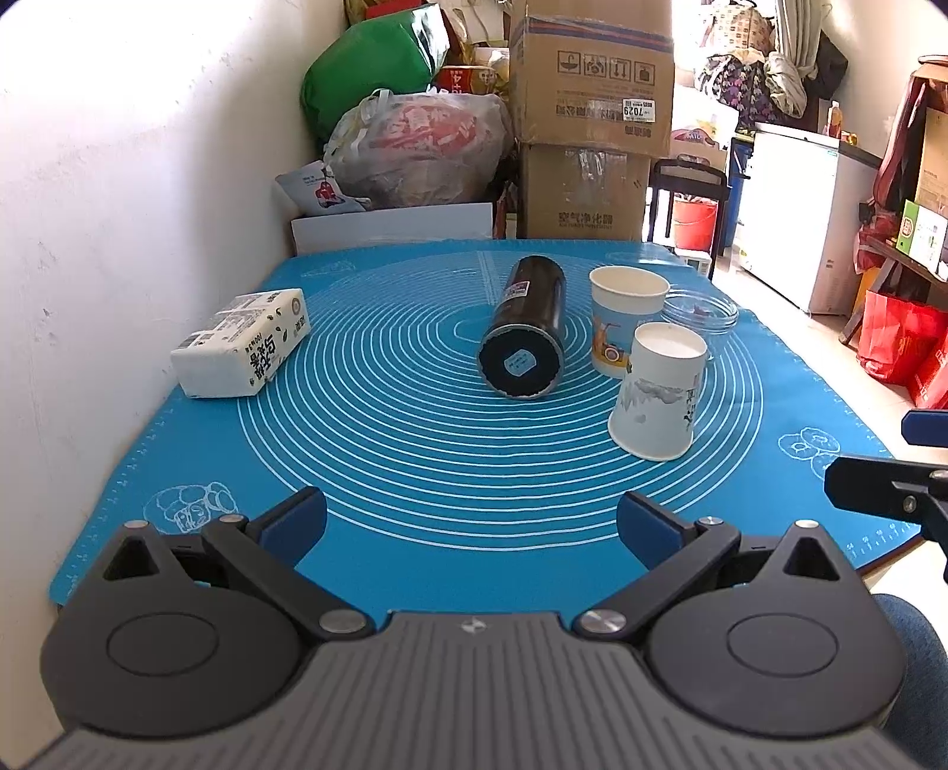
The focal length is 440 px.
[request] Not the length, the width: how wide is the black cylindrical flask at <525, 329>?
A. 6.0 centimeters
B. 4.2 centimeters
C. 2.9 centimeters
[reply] A
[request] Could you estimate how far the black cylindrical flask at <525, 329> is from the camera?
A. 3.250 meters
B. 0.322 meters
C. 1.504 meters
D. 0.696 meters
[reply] B
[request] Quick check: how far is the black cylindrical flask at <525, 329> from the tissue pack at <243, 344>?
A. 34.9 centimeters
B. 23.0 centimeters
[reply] B
